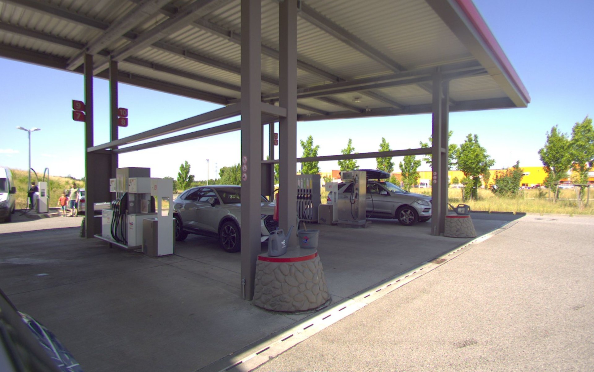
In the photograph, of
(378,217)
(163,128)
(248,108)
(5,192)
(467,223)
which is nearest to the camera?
(248,108)

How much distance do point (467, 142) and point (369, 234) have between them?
65.9 feet

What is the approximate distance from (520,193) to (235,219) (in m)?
29.2

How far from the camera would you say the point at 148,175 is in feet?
25.6

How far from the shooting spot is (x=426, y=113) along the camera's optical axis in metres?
14.8

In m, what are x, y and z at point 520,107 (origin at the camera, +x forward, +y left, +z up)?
(12.39, -9.17, 3.03)

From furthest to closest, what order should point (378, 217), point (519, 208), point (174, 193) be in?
1. point (519, 208)
2. point (378, 217)
3. point (174, 193)

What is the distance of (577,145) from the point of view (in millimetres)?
18044

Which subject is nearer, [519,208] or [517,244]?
[517,244]

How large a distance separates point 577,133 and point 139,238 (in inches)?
944

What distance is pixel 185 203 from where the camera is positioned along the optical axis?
28.0ft

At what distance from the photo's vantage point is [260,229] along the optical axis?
21.9ft

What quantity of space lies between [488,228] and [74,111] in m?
13.9

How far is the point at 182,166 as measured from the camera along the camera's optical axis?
39591 mm

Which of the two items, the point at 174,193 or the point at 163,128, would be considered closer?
the point at 163,128

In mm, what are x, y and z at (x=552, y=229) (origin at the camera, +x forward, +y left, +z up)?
(10043, -8448, -1419)

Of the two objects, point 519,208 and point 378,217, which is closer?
point 378,217

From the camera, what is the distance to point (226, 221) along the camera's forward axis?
7.28 metres

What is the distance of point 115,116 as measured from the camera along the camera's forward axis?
10.1m

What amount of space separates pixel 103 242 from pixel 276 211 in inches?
266

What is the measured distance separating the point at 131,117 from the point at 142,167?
145 inches

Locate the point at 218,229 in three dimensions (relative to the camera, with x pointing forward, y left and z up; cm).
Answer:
(725, 173, -101)

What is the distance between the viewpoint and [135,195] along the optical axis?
7521 millimetres
